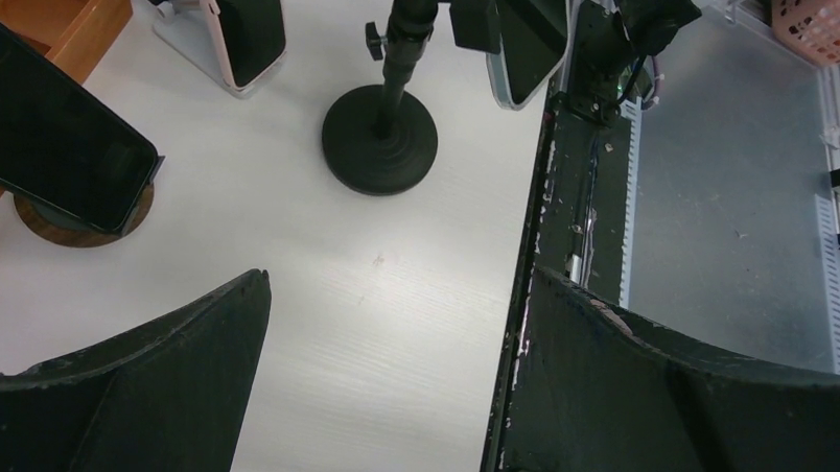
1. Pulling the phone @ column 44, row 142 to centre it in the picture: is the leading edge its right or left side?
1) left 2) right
2
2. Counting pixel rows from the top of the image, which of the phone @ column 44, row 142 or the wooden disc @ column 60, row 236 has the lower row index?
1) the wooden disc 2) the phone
2
